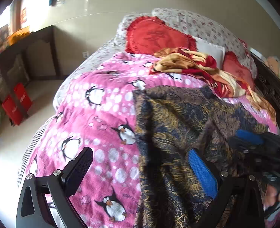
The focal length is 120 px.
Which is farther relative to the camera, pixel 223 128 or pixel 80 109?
pixel 80 109

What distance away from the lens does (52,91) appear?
1.101 m

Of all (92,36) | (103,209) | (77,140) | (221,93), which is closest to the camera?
(103,209)

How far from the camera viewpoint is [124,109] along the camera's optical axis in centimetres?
24.3

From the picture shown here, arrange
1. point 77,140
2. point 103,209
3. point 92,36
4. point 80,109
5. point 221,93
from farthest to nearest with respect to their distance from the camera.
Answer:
point 92,36 > point 221,93 > point 80,109 > point 77,140 > point 103,209

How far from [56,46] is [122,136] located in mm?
1595

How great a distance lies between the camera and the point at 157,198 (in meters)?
0.138

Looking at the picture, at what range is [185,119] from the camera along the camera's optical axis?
0.712ft

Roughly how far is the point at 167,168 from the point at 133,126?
0.105 m

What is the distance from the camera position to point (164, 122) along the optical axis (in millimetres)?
208

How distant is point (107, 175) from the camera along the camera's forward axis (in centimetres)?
16.3

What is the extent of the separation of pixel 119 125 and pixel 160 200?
0.515 feet

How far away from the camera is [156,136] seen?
0.205 meters

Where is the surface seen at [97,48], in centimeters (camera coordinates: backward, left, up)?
(-109.0, 47.5, 73.6)

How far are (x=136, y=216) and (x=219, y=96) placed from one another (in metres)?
0.387

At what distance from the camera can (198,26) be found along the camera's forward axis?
58.1 centimetres

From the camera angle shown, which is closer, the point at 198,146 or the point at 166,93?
the point at 198,146

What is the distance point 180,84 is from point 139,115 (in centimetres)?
16.1

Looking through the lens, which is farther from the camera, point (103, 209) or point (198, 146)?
point (198, 146)

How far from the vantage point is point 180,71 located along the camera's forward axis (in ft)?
1.016

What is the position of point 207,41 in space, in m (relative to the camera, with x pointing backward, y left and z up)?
(-0.633, -0.513, 0.555)

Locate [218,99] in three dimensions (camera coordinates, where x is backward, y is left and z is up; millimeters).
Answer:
(-278, -228, 44)

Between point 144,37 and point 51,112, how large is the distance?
1.049m
